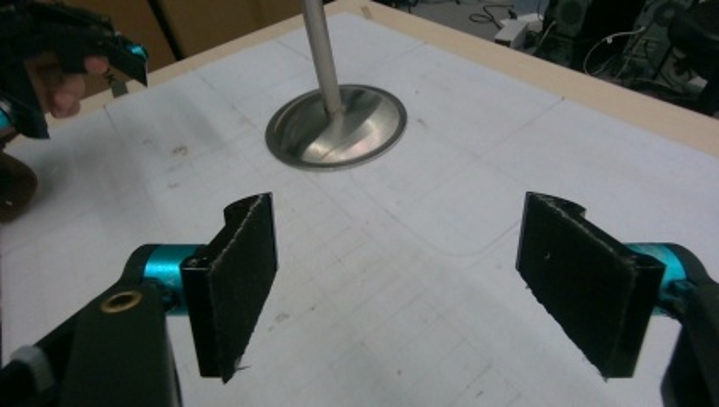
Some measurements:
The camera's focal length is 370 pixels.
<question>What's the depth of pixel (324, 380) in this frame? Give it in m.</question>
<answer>~0.212 meters</answer>
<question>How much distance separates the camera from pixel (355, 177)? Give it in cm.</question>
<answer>~32.5 centimeters</answer>
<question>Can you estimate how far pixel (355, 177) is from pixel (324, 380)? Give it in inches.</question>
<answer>~6.7 inches</answer>
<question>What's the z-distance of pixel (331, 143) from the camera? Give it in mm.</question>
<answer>~356 millimeters</answer>
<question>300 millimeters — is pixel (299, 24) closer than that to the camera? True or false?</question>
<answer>False</answer>
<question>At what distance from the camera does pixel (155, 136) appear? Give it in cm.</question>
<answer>~41.2 centimeters</answer>
